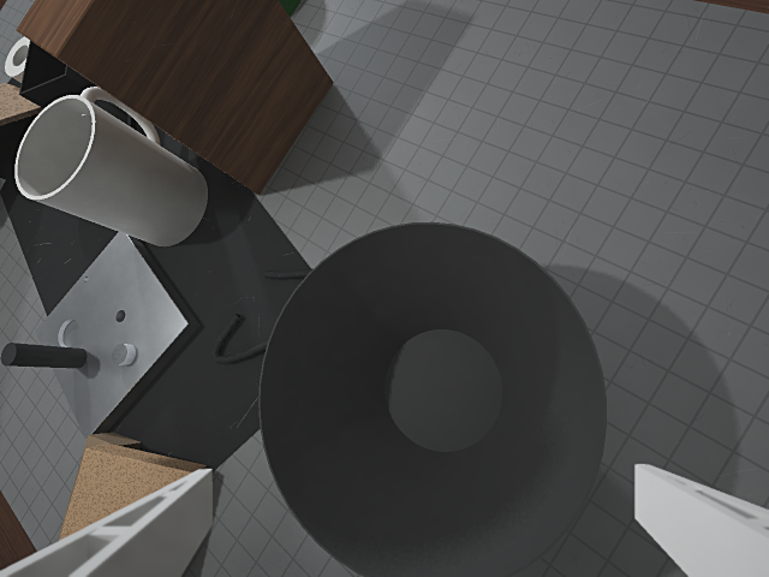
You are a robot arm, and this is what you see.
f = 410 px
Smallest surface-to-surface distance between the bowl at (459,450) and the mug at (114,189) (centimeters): 18.9
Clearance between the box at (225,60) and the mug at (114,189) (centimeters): 2.2
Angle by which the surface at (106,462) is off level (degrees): 17
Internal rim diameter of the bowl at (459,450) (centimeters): 17.6
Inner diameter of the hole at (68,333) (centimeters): 2.9
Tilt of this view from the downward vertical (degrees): 24
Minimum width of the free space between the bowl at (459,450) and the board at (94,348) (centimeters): 15.2
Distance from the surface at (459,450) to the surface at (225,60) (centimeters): 30.8
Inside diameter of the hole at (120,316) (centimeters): 1.2
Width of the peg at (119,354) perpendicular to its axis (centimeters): 1.8
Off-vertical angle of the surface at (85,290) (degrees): 90
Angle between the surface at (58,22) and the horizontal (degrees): 0
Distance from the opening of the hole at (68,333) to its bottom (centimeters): 0.4
